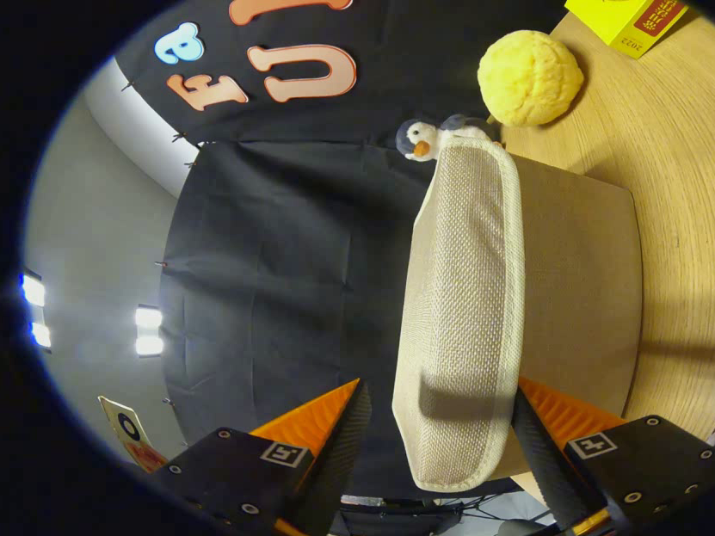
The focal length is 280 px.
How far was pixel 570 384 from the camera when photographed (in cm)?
12.7

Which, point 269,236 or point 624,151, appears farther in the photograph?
point 269,236

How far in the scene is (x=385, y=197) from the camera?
1.066m

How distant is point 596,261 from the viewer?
139 mm

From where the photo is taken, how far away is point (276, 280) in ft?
3.609

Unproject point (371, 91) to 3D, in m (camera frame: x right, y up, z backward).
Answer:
(0.000, 0.586, -0.677)

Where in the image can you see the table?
(681, 143)

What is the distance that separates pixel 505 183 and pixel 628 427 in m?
0.136

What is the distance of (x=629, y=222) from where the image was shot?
141 mm

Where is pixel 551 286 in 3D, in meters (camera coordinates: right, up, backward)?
(0.113, -0.013, -0.138)

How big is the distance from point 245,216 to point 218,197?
0.671 feet

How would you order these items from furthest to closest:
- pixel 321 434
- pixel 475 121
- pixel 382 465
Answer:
pixel 382 465 > pixel 475 121 > pixel 321 434

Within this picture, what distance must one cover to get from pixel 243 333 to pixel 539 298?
116.7 centimetres

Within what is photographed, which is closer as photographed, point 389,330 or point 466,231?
point 466,231

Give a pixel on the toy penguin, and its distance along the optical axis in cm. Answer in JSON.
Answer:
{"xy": [422, 138], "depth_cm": 48.7}

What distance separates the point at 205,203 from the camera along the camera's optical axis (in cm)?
116.1

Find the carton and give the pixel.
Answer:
(625, 5)

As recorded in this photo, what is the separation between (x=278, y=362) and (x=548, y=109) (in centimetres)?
120.1

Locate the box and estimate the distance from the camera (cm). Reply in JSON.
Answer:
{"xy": [577, 289], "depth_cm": 13.7}

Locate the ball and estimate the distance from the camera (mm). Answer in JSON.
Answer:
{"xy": [530, 77], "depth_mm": 194}

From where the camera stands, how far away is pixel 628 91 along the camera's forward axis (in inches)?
4.50

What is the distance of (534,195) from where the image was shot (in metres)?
0.146
